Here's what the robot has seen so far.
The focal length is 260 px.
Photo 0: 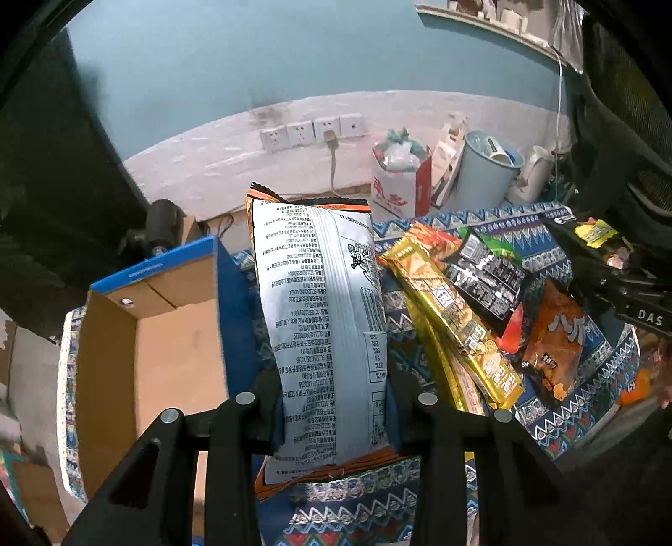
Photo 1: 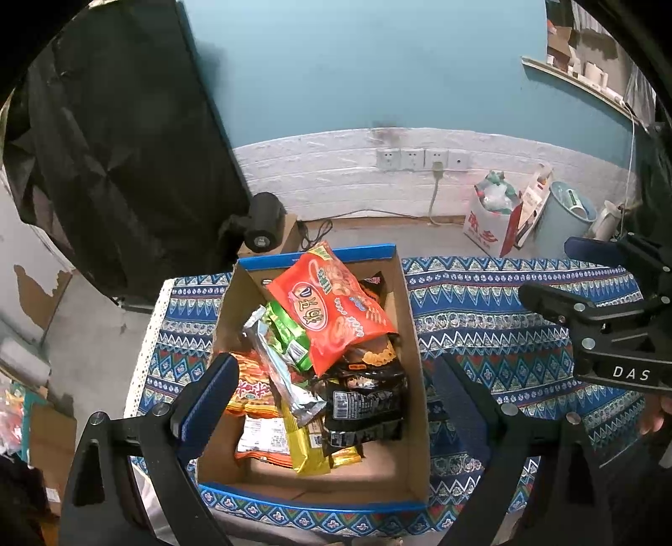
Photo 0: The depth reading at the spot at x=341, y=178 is 899mm.
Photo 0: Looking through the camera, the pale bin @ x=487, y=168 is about 678mm away.
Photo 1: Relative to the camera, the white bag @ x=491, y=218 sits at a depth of 695mm.
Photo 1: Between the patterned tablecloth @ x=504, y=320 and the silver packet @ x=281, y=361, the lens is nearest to the silver packet.
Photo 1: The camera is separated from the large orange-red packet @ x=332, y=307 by 264mm.
